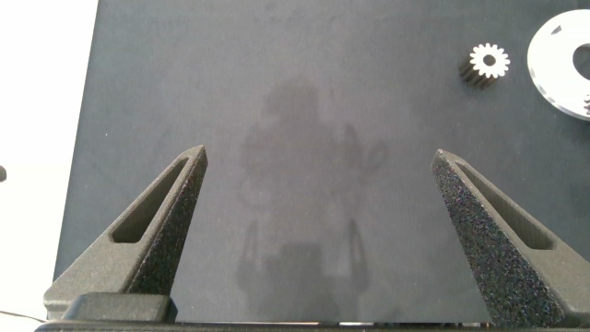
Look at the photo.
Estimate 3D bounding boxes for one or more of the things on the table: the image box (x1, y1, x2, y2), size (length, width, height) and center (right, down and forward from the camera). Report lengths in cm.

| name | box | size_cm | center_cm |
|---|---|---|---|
| small metal gear | [459, 43, 510, 89] | [4.1, 3.9, 2.6] | [21.2, -11.2, 33.6] |

